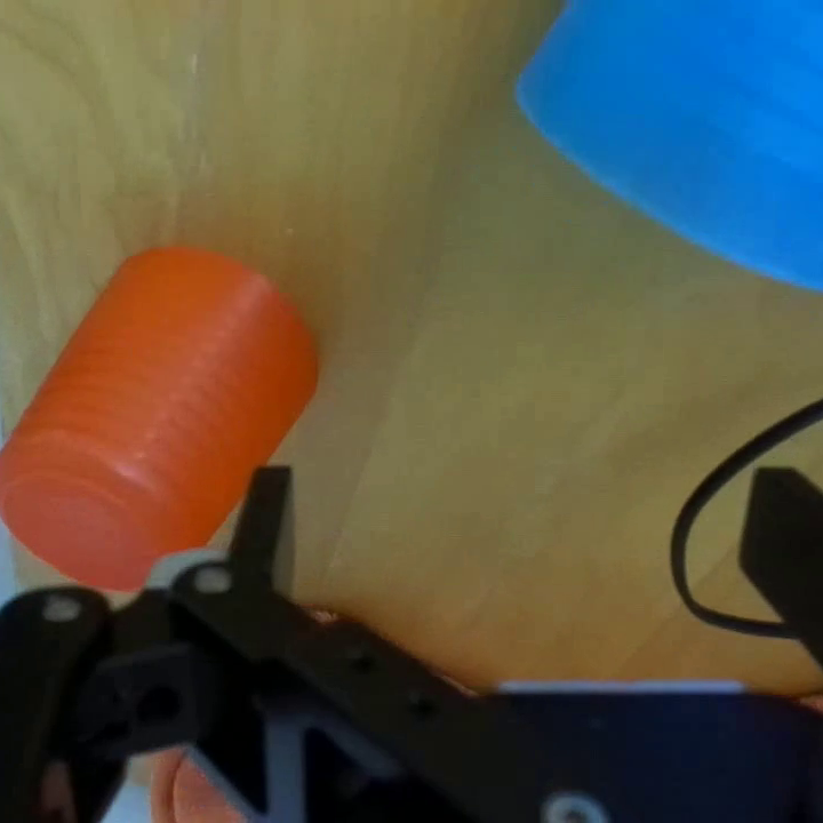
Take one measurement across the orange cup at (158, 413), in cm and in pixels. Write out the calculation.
Real size ≈ 10.3 cm
Edge pixels: (52, 565), (256, 273)
Size in pixels = √((256 − 52)² + (565 − 273)²) = 356 px
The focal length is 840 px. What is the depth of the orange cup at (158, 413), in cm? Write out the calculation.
Depth = focal length × real size / size in pixels = 840 × 10.3 / 356 = 24.3 cm
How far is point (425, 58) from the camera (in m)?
0.202
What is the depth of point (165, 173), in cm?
24.3
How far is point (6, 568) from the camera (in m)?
0.695
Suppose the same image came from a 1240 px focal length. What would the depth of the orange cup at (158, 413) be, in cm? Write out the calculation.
Depth = focal length × real size / size in pixels = 1240 × 10.3 / 356 = 35.9 cm
